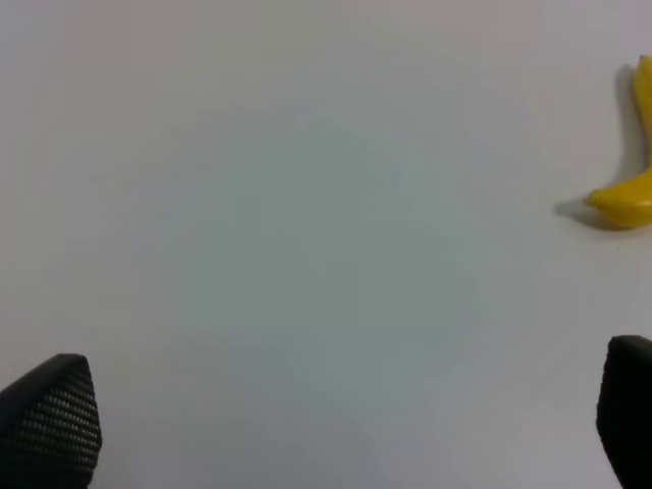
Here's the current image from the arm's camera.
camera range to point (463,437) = 35.7 cm
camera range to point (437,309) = 40.0 cm
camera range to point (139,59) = 50.6 cm
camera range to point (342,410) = 36.2 cm
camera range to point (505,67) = 52.5 cm
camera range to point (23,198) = 42.8 cm
